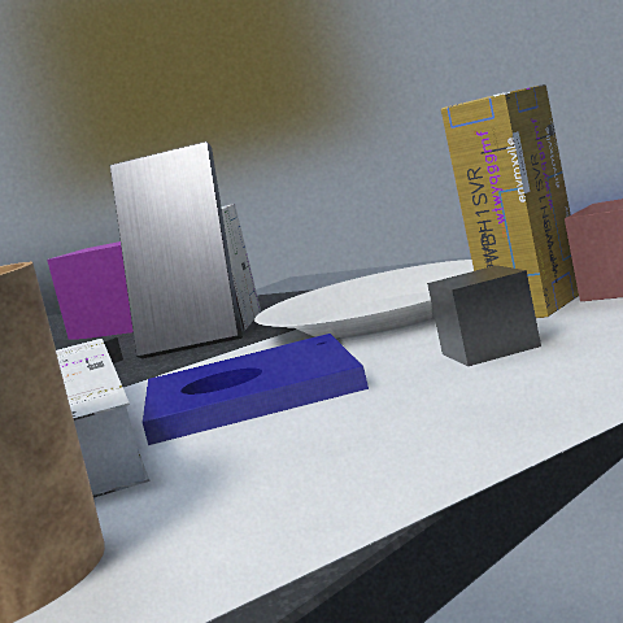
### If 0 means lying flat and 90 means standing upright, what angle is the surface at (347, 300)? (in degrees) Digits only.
22

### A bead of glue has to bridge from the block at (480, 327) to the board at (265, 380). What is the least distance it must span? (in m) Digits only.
0.05

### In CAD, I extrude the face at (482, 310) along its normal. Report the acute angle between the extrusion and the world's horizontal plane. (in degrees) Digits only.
0

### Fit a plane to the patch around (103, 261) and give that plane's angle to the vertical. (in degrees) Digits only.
0

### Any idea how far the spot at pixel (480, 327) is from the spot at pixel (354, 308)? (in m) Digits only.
0.23

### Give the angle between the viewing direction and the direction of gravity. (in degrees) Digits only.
81

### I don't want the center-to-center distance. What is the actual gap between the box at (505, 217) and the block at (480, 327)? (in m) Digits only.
0.03

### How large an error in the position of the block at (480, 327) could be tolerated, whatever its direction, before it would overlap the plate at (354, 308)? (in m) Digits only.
0.07

